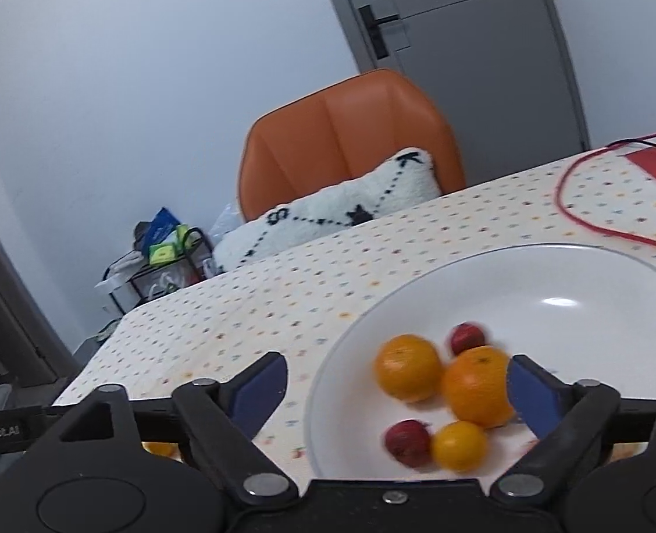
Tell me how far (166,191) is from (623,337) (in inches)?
86.10

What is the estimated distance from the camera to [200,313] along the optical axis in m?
0.512

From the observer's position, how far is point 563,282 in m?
0.242

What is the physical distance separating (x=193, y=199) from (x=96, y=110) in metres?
0.740

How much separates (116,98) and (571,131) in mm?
2194

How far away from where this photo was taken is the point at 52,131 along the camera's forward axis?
2.016 meters

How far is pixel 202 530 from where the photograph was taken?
4.7 cm

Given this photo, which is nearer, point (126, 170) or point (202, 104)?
point (202, 104)

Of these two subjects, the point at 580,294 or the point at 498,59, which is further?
the point at 498,59

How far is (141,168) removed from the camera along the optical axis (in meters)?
2.054

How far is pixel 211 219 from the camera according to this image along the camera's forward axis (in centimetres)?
213.5

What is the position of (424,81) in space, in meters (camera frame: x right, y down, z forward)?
(0.385, -0.776, 1.672)

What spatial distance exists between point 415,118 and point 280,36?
1145mm

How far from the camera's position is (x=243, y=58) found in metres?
1.739

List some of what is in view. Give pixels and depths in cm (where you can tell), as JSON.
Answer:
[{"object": "red cable", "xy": [645, 239]}, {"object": "small red fruit", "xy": [467, 336]}, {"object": "small yellow-orange fruit", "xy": [460, 446], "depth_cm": 17.6}, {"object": "white plate", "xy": [616, 280], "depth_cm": 21.1}]

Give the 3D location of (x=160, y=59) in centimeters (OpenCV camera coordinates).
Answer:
(-82.2, -95.5, 177.7)

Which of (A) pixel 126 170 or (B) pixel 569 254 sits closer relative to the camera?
(B) pixel 569 254

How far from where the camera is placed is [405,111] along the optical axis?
33.72 inches
